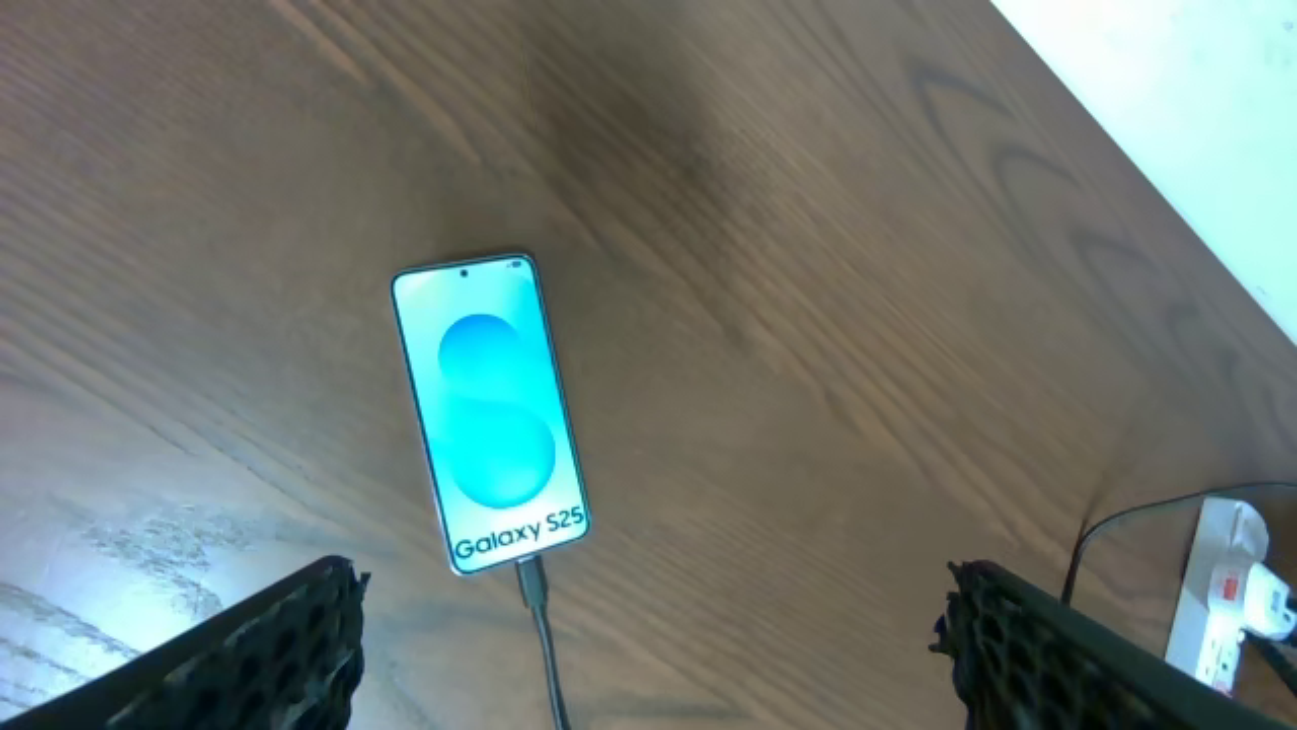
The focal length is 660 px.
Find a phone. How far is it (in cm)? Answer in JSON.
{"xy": [471, 305], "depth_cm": 31.3}
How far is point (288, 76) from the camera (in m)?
0.293
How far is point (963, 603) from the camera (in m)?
0.092
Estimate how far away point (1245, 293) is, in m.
0.629
